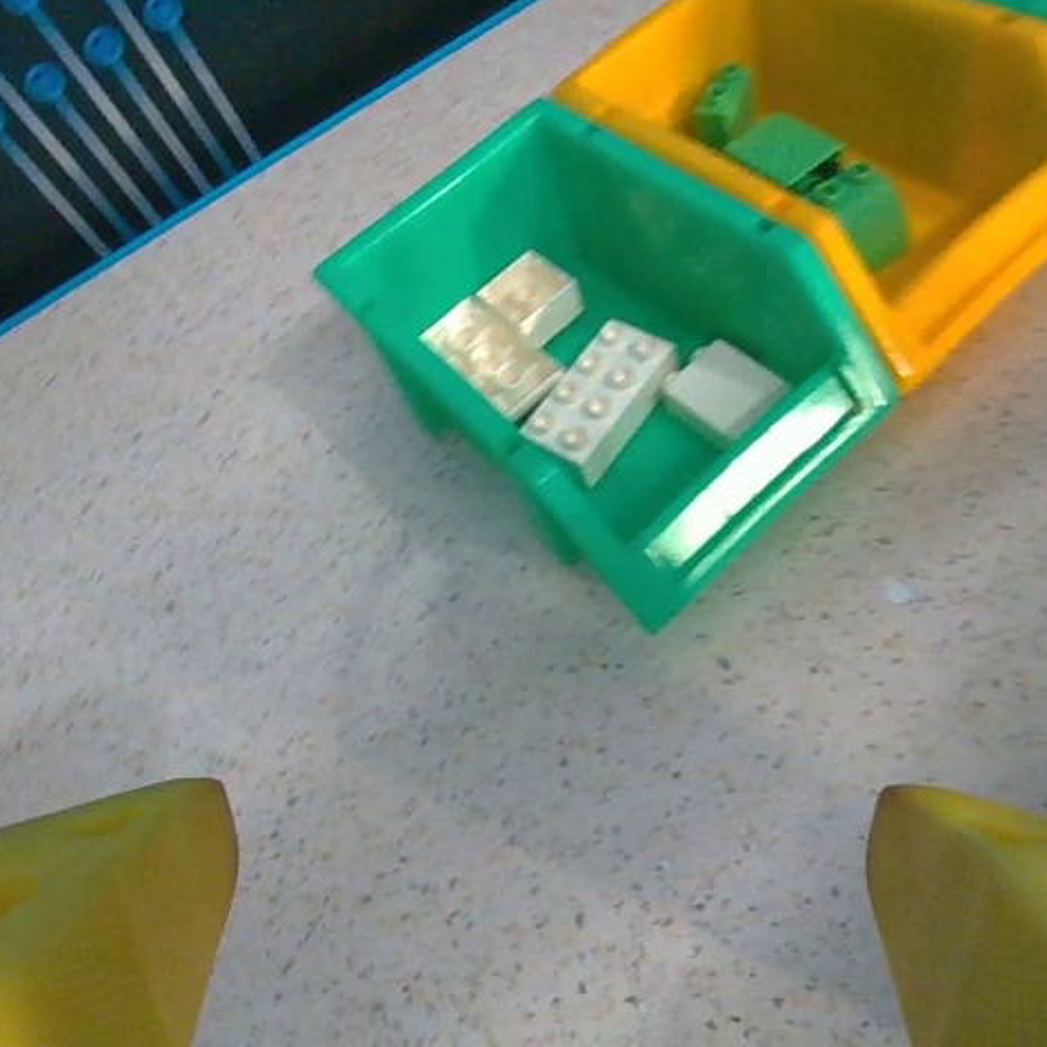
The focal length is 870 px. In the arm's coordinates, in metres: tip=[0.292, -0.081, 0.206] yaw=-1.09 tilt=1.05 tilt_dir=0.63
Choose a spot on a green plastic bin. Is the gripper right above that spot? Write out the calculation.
Green plastic bin: pixel (676, 258)
Spot straight below the gripper: (707, 969)
Gap right in the image ≈ 0.013 m (as if seen from straight overhead; perspective puts the point's pixel left of the landing spot)
Gap up in the image ≈ 0.239 m
Image right, in the arm's axes = (cos(yaw), sin(yaw)) = (cos(-1.09), sin(-1.09)) = (0.462, -0.887)
Image up, in the arm's axes = (-sin(yaw), cos(yaw)) = (0.887, 0.462)
Move = gap right × image right + gap up × image up = 0.013 × (0.462, -0.887) + 0.239 × (0.887, 0.462) = (0.218, 0.099) m
New position = tip + move = (0.292, -0.081) + (0.218, 0.099) = (0.510, 0.018) m
Distance to move = √(0.218² + 0.099²) = 0.239 m
Lined up (within 0.02 m)? 0.239 ≥ 0.02, so no
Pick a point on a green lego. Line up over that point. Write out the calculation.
Green lego: pixel (725, 103)
Spot straight below the gripper: (707, 969)
Gap right in the image ≈ 0.041 m
Gap up in the image ≈ 0.328 m
Image right, in the arm's axes = (cos(yaw), sin(yaw)) = (cos(-1.09), sin(-1.09)) = (0.462, -0.887)
Image up, in the arm's axes = (-sin(yaw), cos(yaw)) = (0.887, 0.462)
Move = gap right × image right + gap up × image up = 0.041 × (0.462, -0.887) + 0.328 × (0.887, 0.462) = (0.310, 0.115) m
New position = tip + move = (0.292, -0.081) + (0.310, 0.115) = (0.602, 0.034) m
Distance to move = √(0.310² + 0.115²) = 0.331 m
Lined up before the move (within 0.02 m)? 0.331 ≥ 0.02, so no
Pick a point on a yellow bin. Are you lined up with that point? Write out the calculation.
Yellow bin: pixel (959, 92)
Spot straight below the gripper: (707, 969)
Gap right in the image ≈ 0.127 m
Gap up in the image ≈ 0.293 m
Image right, in the arm's axes = (cos(yaw), sin(yaw)) = (cos(-1.09), sin(-1.09)) = (0.462, -0.887)
Image up, in the arm's axes = (-sin(yaw), cos(yaw)) = (0.887, 0.462)
Move = gap right × image right + gap up × image up = 0.127 × (0.462, -0.887) + 0.293 × (0.887, 0.462) = (0.319, 0.023) m
New position = tip + move = (0.292, -0.081) + (0.319, 0.023) = (0.611, -0.058) m
Distance to move = √(0.319² + 0.023²) = 0.320 m
Lined up (within 0.02 m)? 0.320 ≥ 0.02, so no
